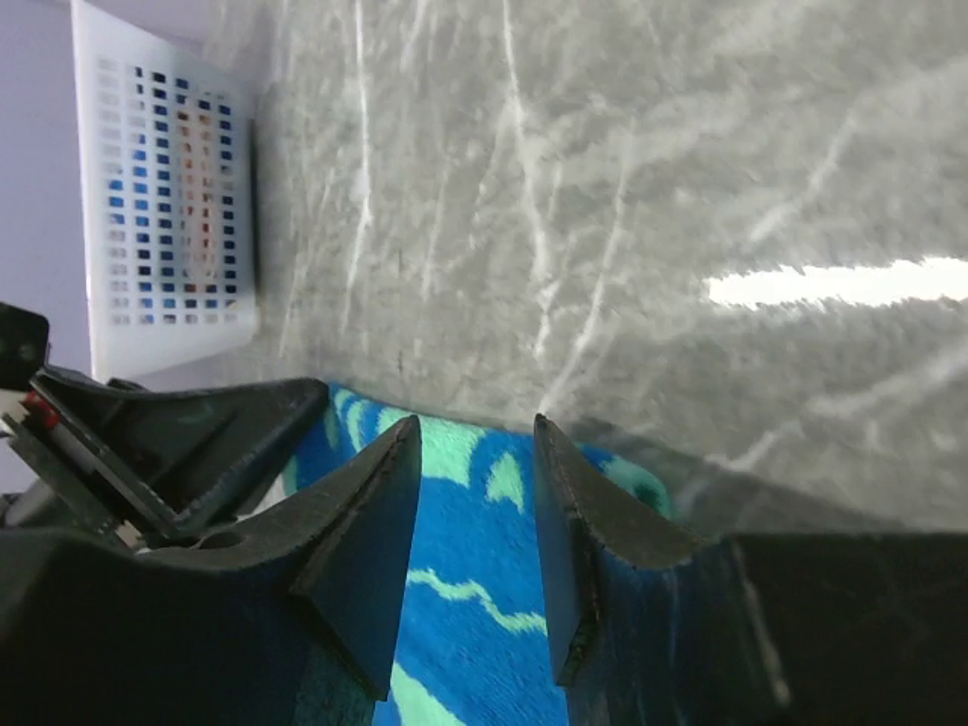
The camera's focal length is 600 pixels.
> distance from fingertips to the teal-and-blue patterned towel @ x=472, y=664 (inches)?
3.4
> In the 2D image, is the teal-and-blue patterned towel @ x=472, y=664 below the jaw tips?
yes
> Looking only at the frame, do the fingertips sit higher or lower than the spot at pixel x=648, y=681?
higher
